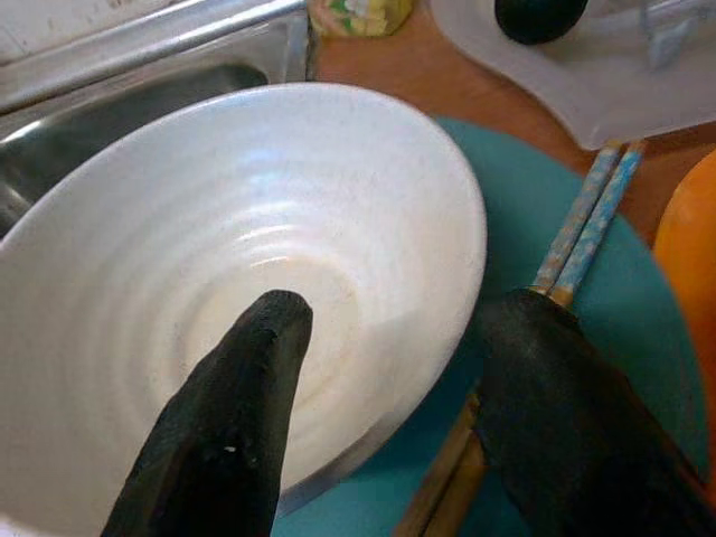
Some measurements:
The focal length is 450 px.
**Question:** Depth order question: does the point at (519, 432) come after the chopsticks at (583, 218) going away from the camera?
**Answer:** no

